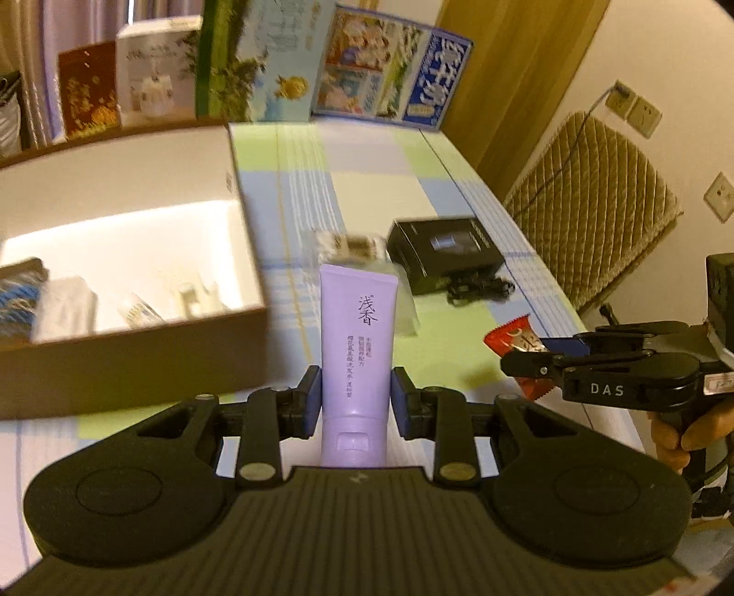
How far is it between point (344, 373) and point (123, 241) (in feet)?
1.06

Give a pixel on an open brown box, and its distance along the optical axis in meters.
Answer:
[138,239], 0.320 meters

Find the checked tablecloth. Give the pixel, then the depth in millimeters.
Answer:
(367,161), 520 millimeters

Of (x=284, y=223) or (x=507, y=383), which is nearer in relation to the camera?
(x=507, y=383)

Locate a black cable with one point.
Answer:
(482, 289)

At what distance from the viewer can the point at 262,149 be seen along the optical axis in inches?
18.74

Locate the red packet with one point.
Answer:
(514, 342)

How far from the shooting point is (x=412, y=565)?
0.124 ft

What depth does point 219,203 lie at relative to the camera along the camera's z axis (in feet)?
1.25

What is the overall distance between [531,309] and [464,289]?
0.11 m

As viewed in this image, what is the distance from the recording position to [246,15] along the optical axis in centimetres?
35.4

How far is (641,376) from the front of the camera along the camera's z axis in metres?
0.13

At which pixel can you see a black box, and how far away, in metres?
(443, 252), 0.363 metres

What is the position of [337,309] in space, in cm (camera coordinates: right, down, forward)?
(-0.9, 0.8, 14.6)

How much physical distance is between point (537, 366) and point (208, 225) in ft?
1.15

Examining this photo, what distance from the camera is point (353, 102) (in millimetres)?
578

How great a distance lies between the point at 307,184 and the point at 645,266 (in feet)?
2.74

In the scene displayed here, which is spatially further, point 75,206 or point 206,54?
point 206,54

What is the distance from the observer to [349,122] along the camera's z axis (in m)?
0.60

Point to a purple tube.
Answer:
(358, 349)

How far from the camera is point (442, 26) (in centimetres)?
54.7

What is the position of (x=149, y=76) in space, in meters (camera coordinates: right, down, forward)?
(-0.320, -0.329, 0.374)

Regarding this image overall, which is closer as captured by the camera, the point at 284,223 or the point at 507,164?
the point at 284,223
